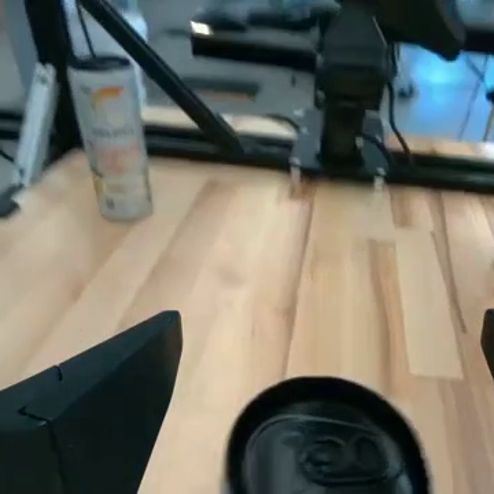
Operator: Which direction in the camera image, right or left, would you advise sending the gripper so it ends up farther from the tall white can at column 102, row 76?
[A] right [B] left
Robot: [A] right
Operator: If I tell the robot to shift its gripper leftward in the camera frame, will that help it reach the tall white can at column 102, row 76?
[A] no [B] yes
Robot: [B] yes
